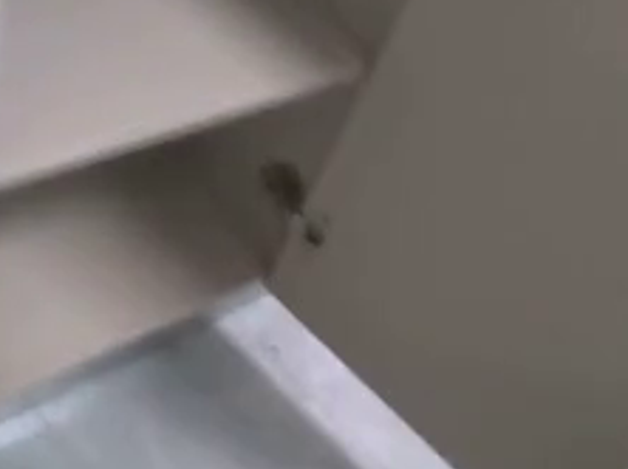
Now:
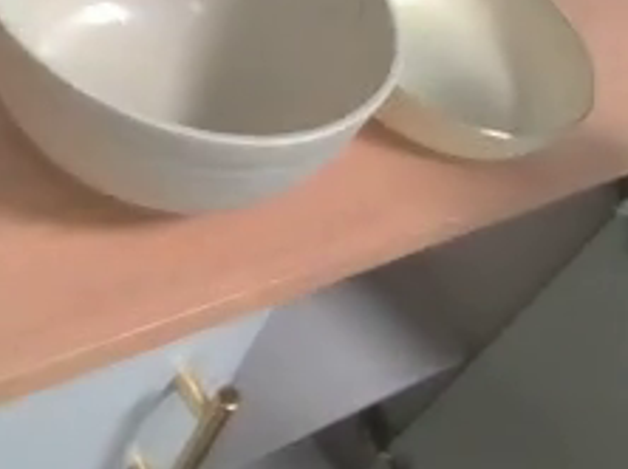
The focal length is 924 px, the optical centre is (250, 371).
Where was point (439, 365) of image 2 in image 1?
[324, 74]
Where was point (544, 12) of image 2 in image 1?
out of view
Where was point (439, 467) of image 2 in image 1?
[351, 213]
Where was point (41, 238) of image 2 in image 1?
out of view
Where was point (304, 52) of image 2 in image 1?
out of view
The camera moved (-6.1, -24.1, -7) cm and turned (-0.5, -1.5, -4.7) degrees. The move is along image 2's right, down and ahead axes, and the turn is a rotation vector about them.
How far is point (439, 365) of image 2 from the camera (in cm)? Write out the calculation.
Match in image 1: (324, 74)
Lens distortion: small
Corrected for the turn = (324, 74) rotated by (0.5, 1.5, 4.7) degrees = (373, 72)
Parallax in y = 72 - 365 = -293 px
Pixels from centre = 72 - 371 = -299 px
Depth = (focal length * move down - pixels from centre * move ahead) / parallax = (924 * (-24.1) - (-299) * (-7)) / (-293) = (-22268.4 - 2093) / (-293) = -24361.4 / (-293) = 83.1 cm
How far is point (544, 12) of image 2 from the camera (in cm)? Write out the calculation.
Match in image 1: out of view, so can't triangulate
Depth by eye ~ 44.8 cm
